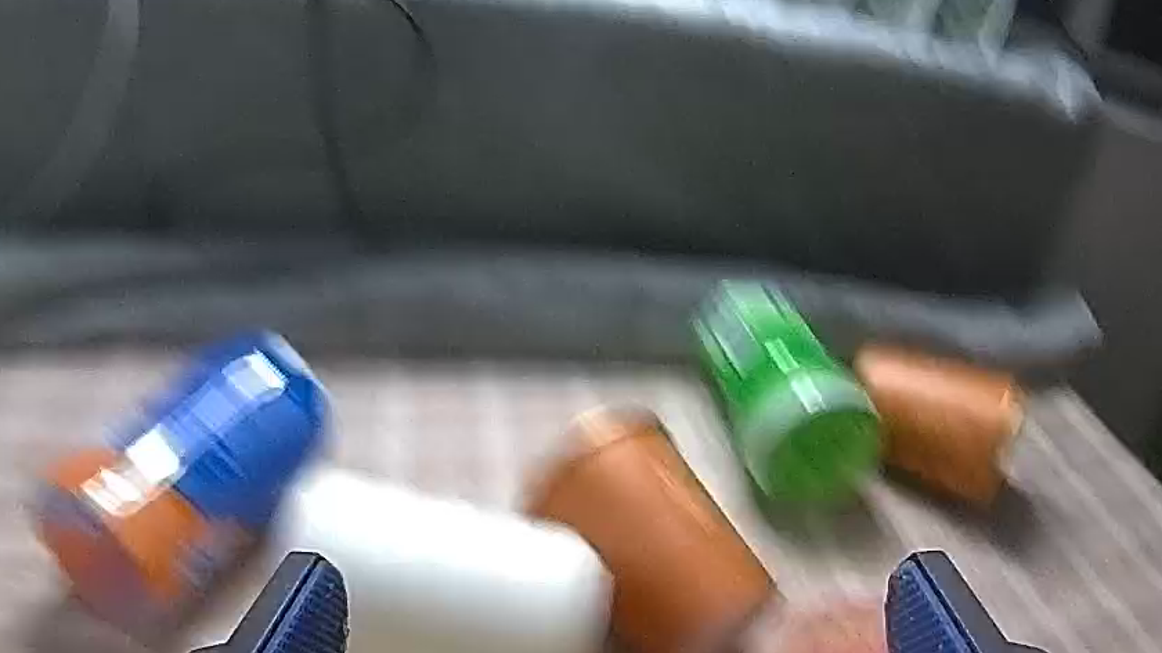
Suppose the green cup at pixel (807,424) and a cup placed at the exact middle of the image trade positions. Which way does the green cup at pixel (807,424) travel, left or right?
left
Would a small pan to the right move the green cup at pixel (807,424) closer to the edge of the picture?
no
